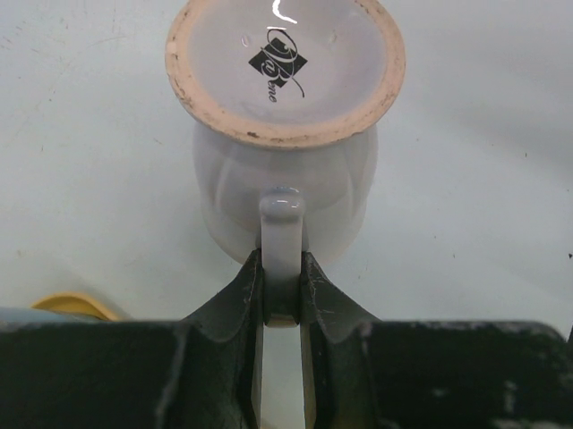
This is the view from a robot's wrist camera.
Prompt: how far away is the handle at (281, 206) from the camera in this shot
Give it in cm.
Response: Estimated at 11.1 cm.

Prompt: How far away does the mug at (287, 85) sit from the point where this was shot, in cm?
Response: 10.2 cm, roughly.

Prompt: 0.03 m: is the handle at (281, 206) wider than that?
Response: no

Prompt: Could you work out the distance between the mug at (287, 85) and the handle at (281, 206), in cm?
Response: approx 3.6 cm

